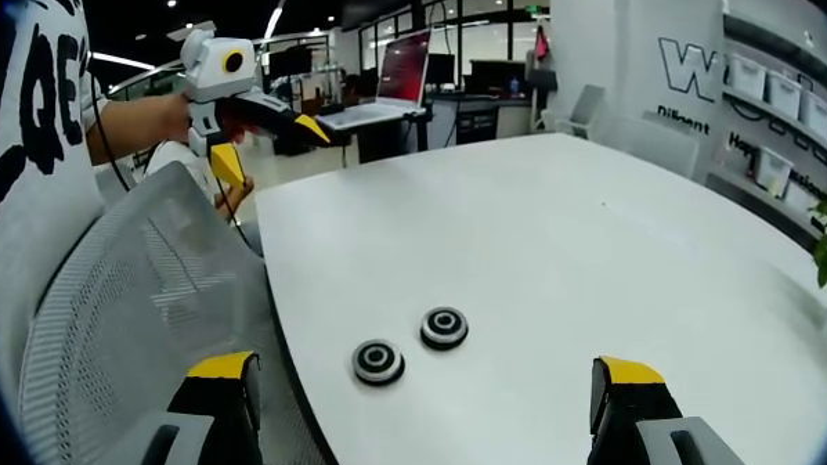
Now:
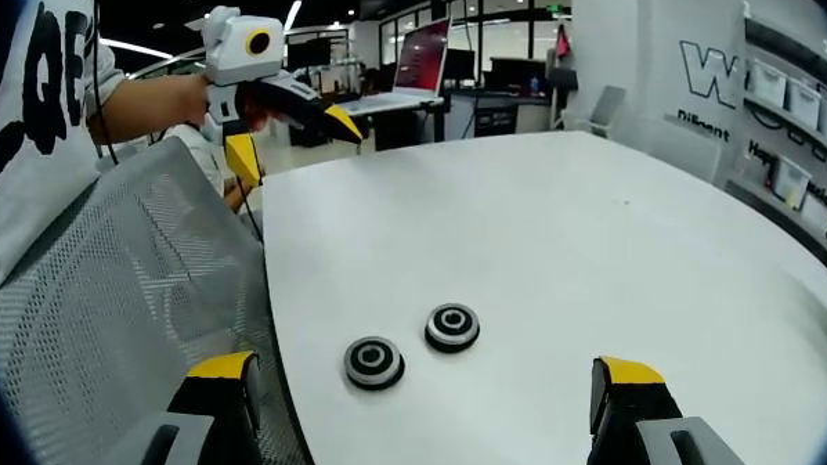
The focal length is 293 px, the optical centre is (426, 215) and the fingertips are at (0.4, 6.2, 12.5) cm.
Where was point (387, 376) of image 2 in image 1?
[390, 373]
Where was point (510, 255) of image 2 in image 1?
[494, 260]
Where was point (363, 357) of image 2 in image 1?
[368, 358]
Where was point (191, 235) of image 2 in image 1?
[190, 249]
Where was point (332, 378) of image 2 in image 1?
[341, 376]
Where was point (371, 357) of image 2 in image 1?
[375, 357]
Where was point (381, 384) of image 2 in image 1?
[385, 380]
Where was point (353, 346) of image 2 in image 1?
[359, 348]
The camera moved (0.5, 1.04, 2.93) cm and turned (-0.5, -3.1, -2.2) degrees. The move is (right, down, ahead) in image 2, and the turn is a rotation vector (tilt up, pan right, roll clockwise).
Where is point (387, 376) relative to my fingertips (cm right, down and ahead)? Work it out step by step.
Same point in image 1: (390, 373)
Lens distortion: noticeable, but triangulation still works here
Corrected for the turn = (390, 373) rotated by (0.5, 3.1, 2.2) degrees = (400, 368)
Parallax in x = 400 − 387 = 13 px
Pixels from centre = 400 − 426 = -26 px
Depth = (focal length × move right − pixels from centre × move ahead) ÷ parallax = (293 × 0.5 − (-26) × 2.93) ÷ 13 = (146.5 − (-76.18)) ÷ 13 = 222.68 ÷ 13 = 17.1 cm
Right of the camera ≈ -2.6 cm
Down from the camera ≈ 10.6 cm
From the fingertips = (right, down, depth) − fingertips = (-2.6, 10.6, 17.1) − (0.4, 6.2, 12.5) = (-3.0, 4.4, 4.6) cm
Is that point where the fingertips would close? no
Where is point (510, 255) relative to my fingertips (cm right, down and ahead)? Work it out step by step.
Same point in image 1: (494, 260)
Lens distortion: small
Corrected for the turn = (494, 260) rotated by (0.5, 3.1, 2.2) degrees = (509, 261)
Parallax in y = 261 − 255 = 6 px, too small to triangulate
Depth by eye ≈ 33.4 cm
Right of the camera ≈ 10.0 cm
Down from the camera ≈ 4.7 cm
From the fingertips = (right, down, depth) − fingertips = (10.0, 4.7, 33.4) − (0.4, 6.2, 12.5) = (9.6, -1.5, 20.9) cm
Is that point where the fingertips would close? no
